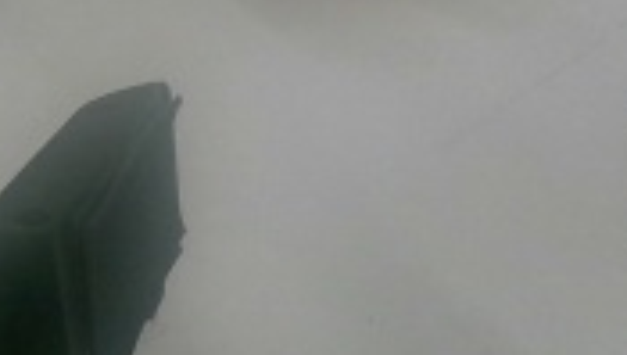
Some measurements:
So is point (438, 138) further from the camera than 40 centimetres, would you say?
nope
